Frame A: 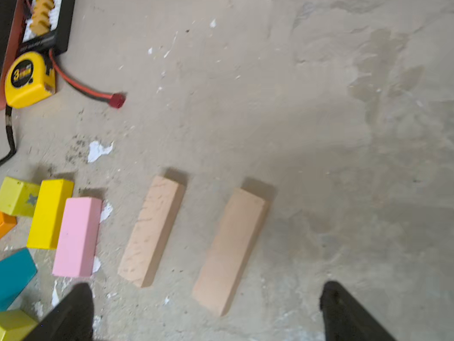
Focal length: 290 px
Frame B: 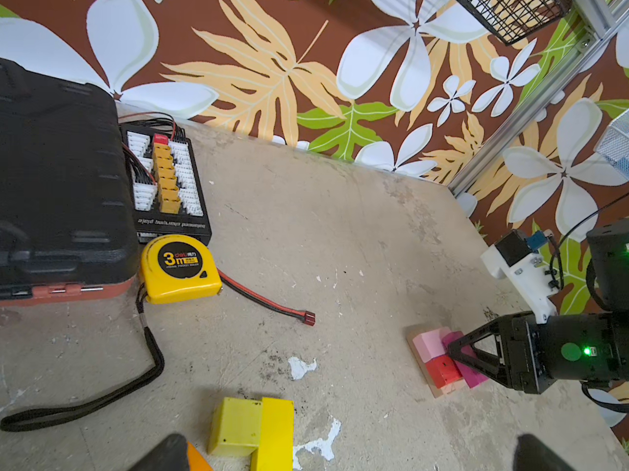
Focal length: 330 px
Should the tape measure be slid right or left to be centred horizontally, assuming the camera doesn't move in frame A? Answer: right
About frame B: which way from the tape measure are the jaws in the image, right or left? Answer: right
